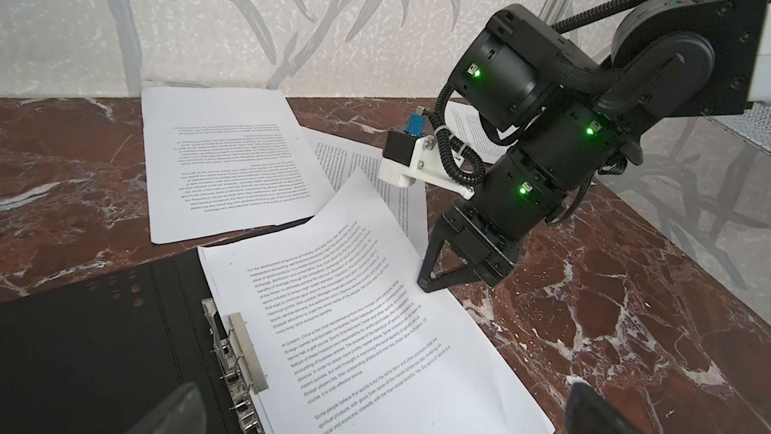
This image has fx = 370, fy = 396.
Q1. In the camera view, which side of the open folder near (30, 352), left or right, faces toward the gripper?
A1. Right.

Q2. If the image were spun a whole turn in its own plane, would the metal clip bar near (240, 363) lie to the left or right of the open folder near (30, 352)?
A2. Right.

